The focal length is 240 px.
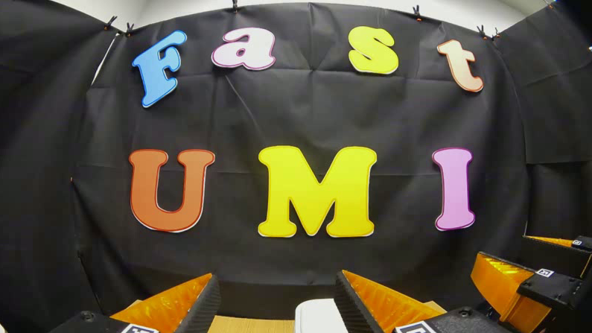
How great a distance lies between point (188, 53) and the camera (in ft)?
2.265

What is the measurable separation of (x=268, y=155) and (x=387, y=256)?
0.459 meters

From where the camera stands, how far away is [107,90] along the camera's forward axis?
627mm

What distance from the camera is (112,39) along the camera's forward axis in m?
0.664

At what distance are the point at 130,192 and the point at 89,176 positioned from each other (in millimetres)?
168

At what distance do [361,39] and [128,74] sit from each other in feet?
2.876

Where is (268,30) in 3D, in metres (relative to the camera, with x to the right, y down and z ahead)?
(-0.088, -0.542, 0.698)

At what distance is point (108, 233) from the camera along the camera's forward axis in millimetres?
518

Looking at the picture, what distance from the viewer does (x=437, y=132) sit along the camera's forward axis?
621 mm

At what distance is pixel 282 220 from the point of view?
22.72 inches

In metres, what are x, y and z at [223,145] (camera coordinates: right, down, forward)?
(-0.199, -0.066, 0.623)

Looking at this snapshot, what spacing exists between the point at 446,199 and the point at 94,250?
1.084 m

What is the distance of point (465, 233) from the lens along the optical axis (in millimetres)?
539

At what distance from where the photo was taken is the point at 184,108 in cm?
64.7

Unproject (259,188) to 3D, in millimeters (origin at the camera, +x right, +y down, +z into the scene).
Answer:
(-93, 63, 596)

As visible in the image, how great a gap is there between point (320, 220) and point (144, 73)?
0.831 metres

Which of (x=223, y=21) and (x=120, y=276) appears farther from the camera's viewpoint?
(x=223, y=21)

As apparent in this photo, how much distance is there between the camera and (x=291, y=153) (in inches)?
24.28

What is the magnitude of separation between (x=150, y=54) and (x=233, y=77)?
41.8 cm
